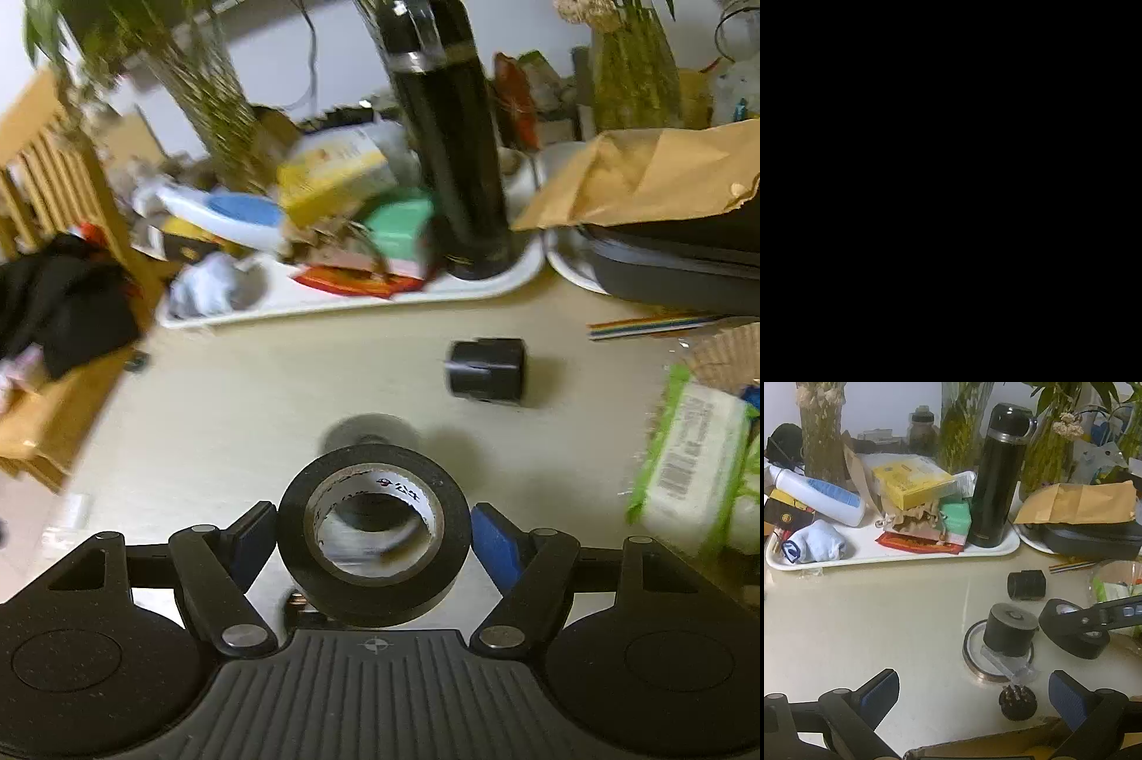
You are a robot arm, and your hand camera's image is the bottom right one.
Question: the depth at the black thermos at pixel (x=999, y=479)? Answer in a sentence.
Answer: From where the picture was taken, the black thermos at pixel (x=999, y=479) is about 42.7 centimeters away.

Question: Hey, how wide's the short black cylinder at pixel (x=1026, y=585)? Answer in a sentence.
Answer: The real-world width of the short black cylinder at pixel (x=1026, y=585) is close to 5.5 centimeters.

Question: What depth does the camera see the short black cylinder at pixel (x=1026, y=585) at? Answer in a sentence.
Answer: As far as I can tell, the short black cylinder at pixel (x=1026, y=585) is 41.1 centimeters from the camera.

